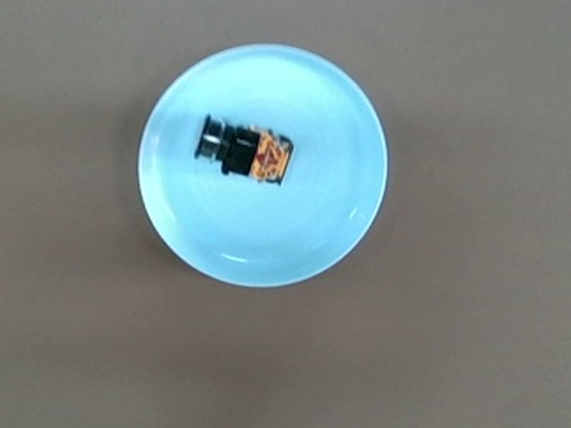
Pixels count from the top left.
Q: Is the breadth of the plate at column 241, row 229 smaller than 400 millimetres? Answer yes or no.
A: Yes.
